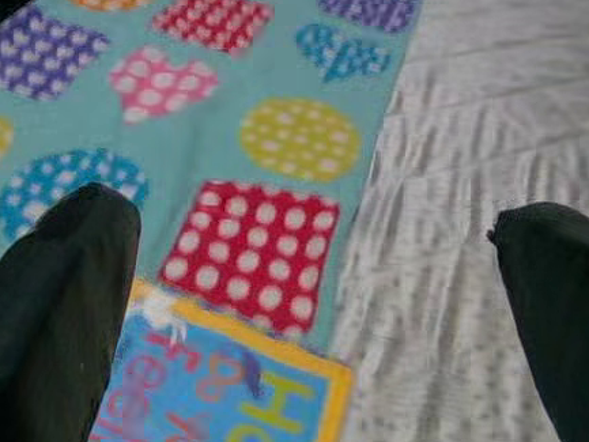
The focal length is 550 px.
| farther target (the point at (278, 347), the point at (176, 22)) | point at (176, 22) |
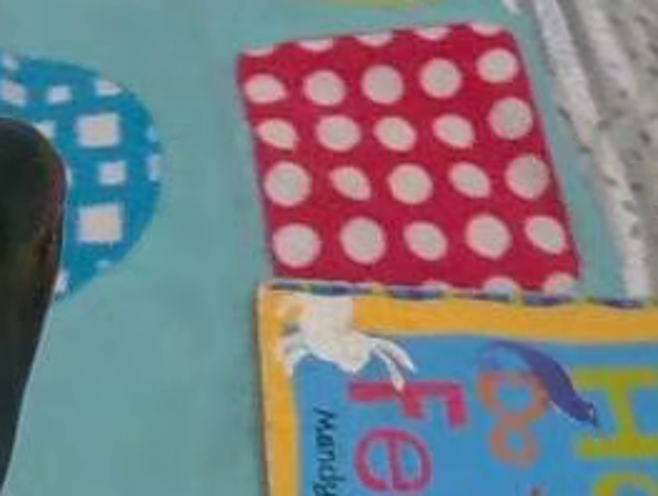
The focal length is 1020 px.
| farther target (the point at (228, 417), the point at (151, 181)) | point at (151, 181) |
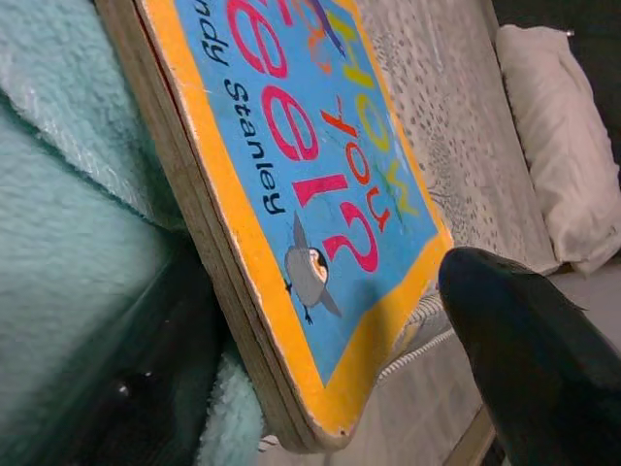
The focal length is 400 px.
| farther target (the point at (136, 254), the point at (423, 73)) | point at (423, 73) |
